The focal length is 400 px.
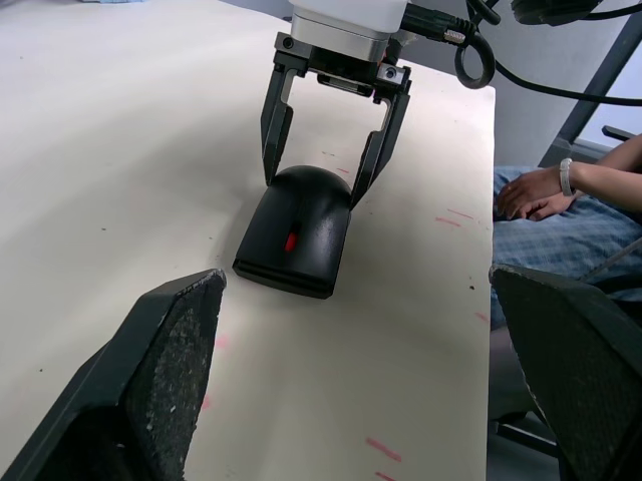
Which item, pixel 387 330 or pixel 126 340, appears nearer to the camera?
pixel 126 340

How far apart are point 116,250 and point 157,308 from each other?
174 millimetres

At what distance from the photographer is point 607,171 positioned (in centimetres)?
78.0

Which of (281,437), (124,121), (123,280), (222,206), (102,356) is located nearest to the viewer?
(102,356)

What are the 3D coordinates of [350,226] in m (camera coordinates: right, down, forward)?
(0.018, -0.011, 0.280)

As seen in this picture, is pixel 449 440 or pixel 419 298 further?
pixel 419 298

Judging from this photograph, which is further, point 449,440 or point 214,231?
point 214,231

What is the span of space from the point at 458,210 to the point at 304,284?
17.9cm

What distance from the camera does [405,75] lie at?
0.728 ft

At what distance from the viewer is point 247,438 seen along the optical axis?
15.5 cm

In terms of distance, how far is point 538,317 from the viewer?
3.26 inches

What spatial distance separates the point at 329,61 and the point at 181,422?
0.20m

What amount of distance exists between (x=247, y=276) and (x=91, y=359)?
0.15 meters

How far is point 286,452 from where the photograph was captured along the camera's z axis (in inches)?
6.06

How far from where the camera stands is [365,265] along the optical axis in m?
0.25

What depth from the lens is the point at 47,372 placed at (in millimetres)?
160

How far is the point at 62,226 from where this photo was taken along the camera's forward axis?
226mm

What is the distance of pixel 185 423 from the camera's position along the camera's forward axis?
0.244 ft

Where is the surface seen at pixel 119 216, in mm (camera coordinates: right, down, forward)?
(-127, -15, 241)

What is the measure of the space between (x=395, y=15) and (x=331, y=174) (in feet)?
0.42

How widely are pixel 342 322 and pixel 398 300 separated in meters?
0.04

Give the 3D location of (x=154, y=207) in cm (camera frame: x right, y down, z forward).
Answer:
(-11.0, -2.2, 25.4)

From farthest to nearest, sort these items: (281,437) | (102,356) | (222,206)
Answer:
1. (222,206)
2. (281,437)
3. (102,356)
